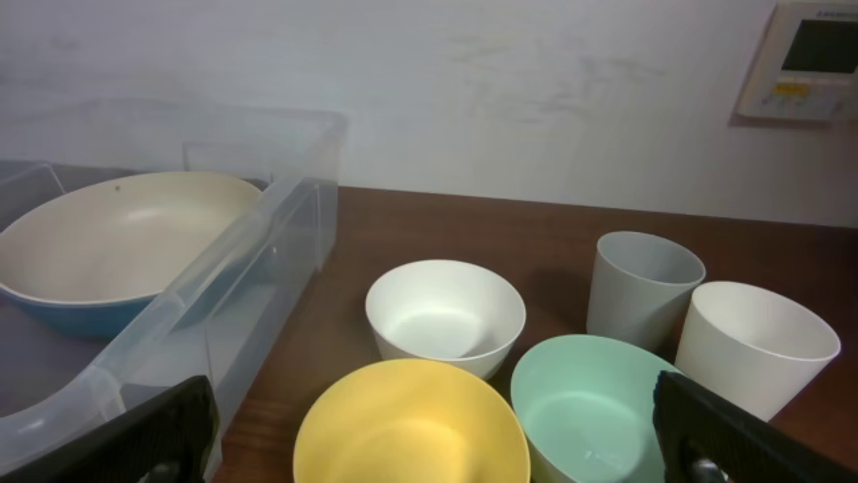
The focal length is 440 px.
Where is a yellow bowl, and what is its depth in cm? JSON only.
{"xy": [409, 423], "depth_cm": 27.9}
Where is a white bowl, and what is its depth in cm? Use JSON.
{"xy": [445, 307], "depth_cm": 38.0}
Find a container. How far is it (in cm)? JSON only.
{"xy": [204, 333], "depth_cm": 21.6}
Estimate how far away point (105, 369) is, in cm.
14.6
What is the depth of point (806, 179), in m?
0.562
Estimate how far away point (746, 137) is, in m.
0.545
